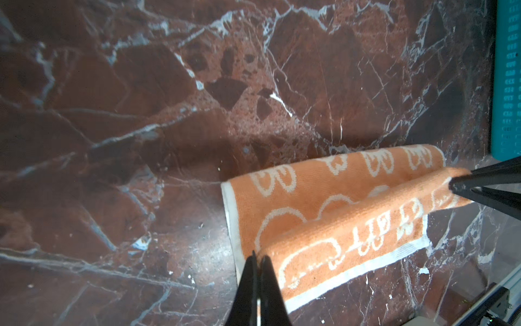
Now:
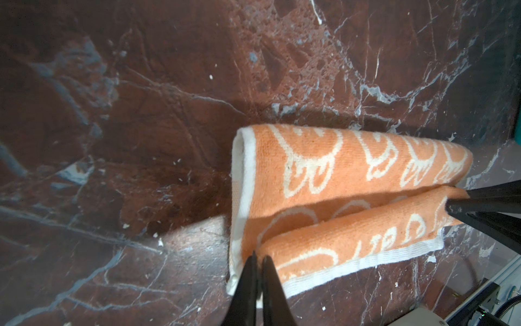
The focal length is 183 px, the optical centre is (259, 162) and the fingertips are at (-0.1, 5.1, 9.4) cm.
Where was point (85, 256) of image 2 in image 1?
[147, 295]
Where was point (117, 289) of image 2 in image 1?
[167, 315]
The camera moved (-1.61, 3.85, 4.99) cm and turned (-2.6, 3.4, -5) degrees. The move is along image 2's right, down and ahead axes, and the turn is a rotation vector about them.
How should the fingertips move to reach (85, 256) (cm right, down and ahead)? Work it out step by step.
Same point in image 1: (147, 295)
Lens distortion: small
Without the rotation = (147, 295) rotated by (2.6, -3.4, 5) degrees = (124, 277)
Parallax in x = 124 - 85 = 39 px
Pixels from centre = 124 - 259 = -135 px
Depth = (focal length * move right - pixels from centre * move ahead) / parallax = (183 * (-1.61) - (-135) * 4.99) / 39 = (-294.63 - (-673.65)) / 39 = 379.02 / 39 = 9.7 cm
Right of the camera ~ -9.3 cm
Down from the camera ~ 4.7 cm
Offset = (right, down, depth) - fingertips = (-9.3, 4.7, 9.7) - (-0.1, 5.1, 9.4) = (-9.2, -0.4, 0.3) cm
Would the fingertips close on that exact spot? no
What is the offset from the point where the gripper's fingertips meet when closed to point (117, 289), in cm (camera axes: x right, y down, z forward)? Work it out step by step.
Same point in image 1: (167, 315)
Lens distortion: small
Without the rotation = (167, 315) rotated by (2.6, -3.4, 5) degrees = (144, 297)
Parallax in x = 144 - 117 = 27 px
Pixels from centre = 144 - 259 = -115 px
Depth = (focal length * move right - pixels from centre * move ahead) / parallax = (183 * (-1.61) - (-115) * 4.99) / 27 = (-294.63 - (-573.85)) / 27 = 279.22 / 27 = 10.3 cm
Right of the camera ~ -8.0 cm
Down from the camera ~ 6.7 cm
Offset = (right, down, depth) - fingertips = (-8.0, 6.7, 10.3) - (-0.1, 5.1, 9.4) = (-7.9, 1.6, 0.9) cm
Would the fingertips close on that exact spot? no
